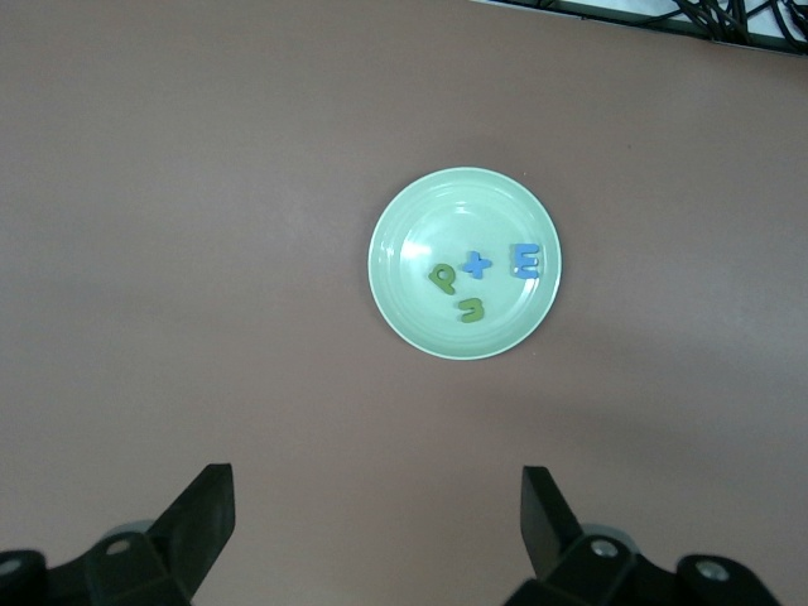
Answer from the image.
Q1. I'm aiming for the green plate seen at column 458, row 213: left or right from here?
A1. right

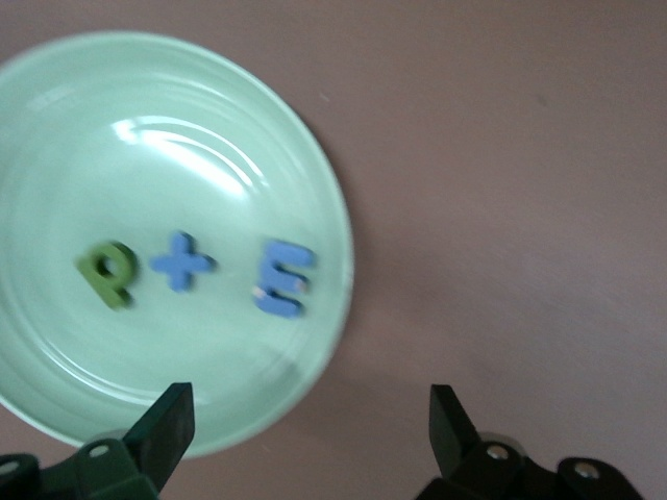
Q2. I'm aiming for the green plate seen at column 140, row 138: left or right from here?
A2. left

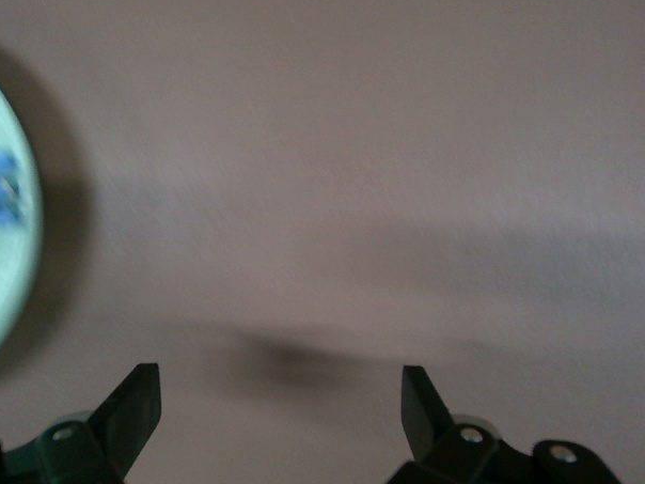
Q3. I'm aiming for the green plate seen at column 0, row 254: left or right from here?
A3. left

